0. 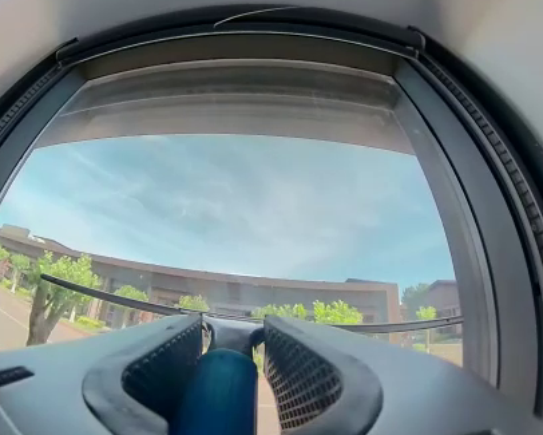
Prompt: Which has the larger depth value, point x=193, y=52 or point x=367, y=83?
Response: Point x=367, y=83

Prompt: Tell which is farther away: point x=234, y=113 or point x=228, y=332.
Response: Point x=234, y=113

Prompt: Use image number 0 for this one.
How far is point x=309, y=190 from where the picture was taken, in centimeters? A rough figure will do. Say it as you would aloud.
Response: Thirty-four centimetres

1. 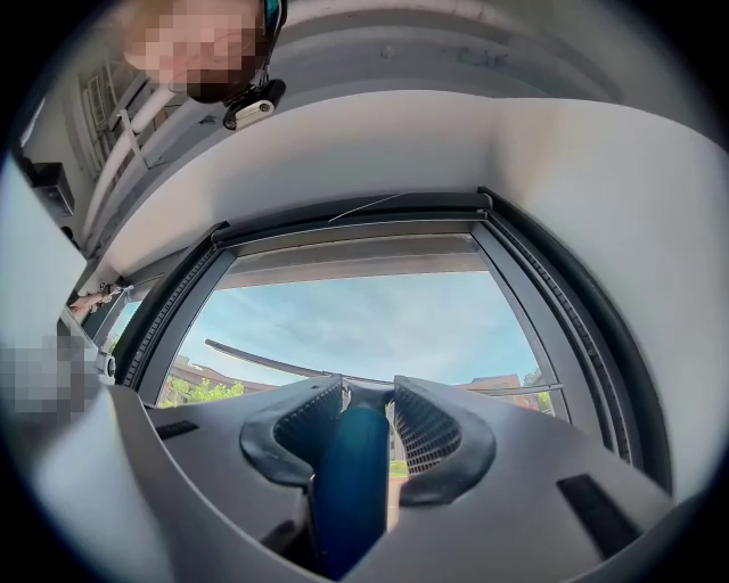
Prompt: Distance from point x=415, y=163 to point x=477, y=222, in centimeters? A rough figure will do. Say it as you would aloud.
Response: Twenty-five centimetres

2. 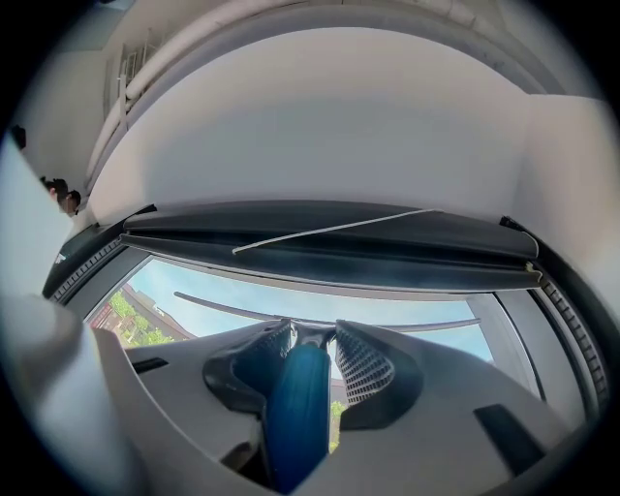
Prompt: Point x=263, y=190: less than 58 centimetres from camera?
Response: Yes

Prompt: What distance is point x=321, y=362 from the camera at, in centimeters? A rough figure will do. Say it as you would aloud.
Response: Nine centimetres

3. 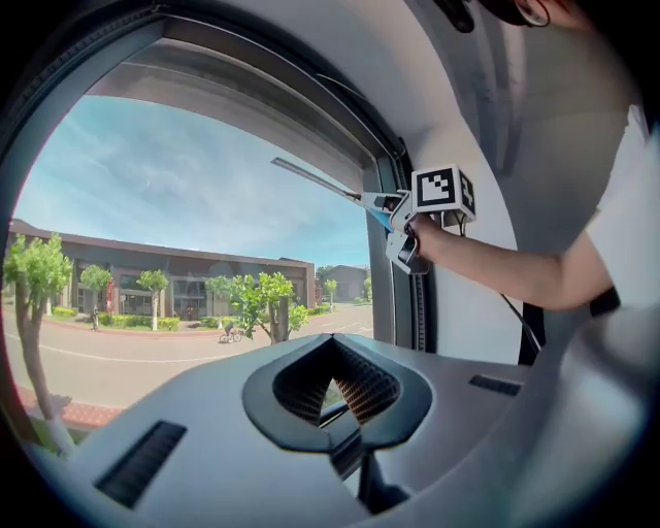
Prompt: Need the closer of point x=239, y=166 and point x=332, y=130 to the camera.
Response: Point x=239, y=166

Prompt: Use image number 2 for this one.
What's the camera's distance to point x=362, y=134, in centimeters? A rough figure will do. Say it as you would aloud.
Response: Seventeen centimetres

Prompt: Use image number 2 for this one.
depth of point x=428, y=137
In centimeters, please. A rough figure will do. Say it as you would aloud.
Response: Fifteen centimetres

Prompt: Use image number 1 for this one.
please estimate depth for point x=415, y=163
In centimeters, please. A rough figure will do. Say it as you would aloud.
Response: Forty-two centimetres

